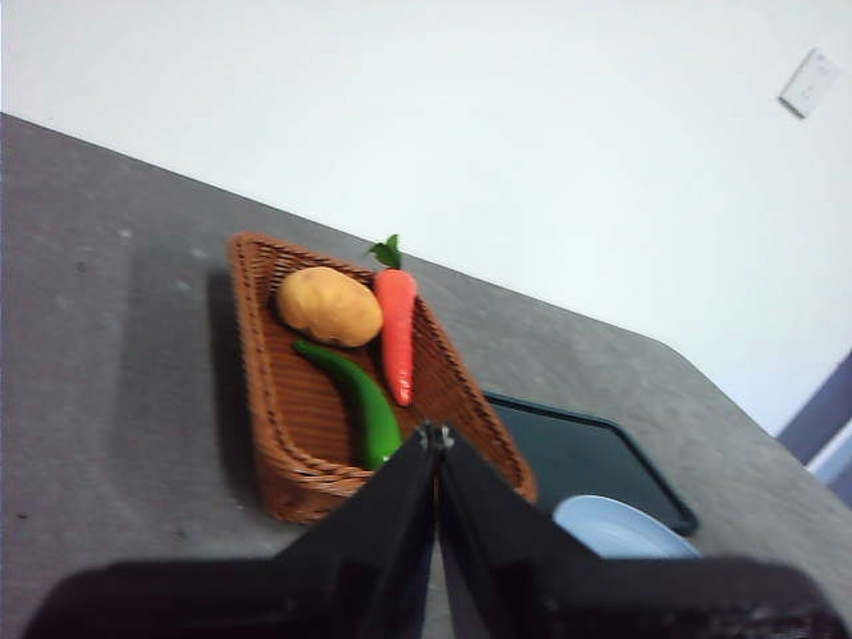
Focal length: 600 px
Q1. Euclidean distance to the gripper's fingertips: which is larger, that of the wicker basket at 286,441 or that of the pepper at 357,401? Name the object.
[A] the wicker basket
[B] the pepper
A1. [B]

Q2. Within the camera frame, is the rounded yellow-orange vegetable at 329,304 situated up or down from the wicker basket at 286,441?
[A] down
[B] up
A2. [B]

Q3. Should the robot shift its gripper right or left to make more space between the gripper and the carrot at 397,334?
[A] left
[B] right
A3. [B]

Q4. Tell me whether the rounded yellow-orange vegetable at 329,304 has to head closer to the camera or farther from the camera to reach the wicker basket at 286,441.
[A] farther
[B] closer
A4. [B]

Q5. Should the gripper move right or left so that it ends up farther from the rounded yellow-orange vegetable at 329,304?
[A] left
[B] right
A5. [B]

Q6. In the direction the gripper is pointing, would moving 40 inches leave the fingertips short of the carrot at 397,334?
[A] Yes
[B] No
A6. [B]

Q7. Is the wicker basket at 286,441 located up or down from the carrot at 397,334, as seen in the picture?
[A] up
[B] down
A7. [B]

